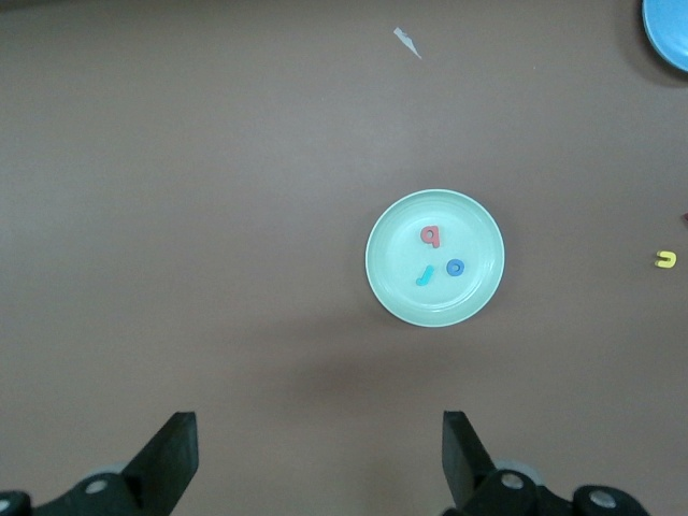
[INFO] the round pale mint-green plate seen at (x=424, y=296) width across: 19.6 cm.
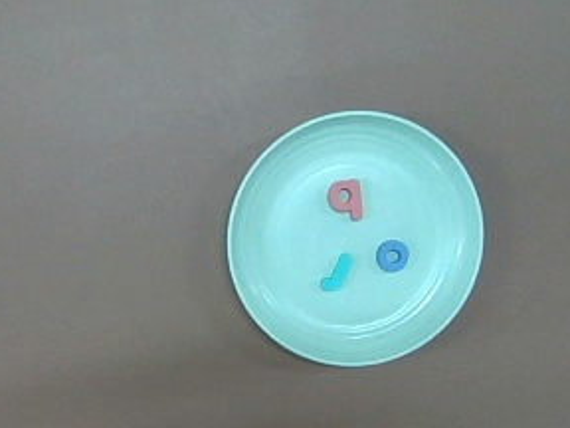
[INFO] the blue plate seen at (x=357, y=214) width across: 19.7 cm.
